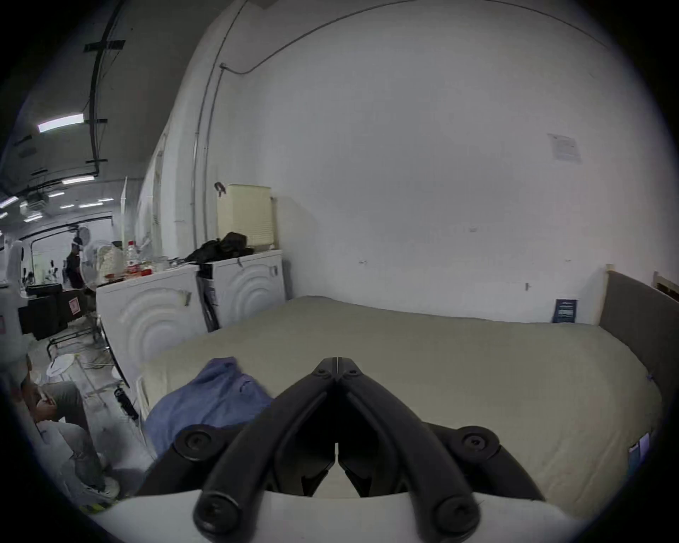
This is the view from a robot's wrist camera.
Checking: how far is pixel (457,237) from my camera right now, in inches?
37in from the camera.
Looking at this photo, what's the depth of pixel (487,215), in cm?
Pixel (487,215) sits about 82cm away.
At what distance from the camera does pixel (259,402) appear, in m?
That's 0.45m.
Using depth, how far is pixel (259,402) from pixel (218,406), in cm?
It's about 13cm.
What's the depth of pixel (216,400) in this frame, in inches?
Depth: 17in.
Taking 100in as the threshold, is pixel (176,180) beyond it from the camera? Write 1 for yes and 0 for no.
0
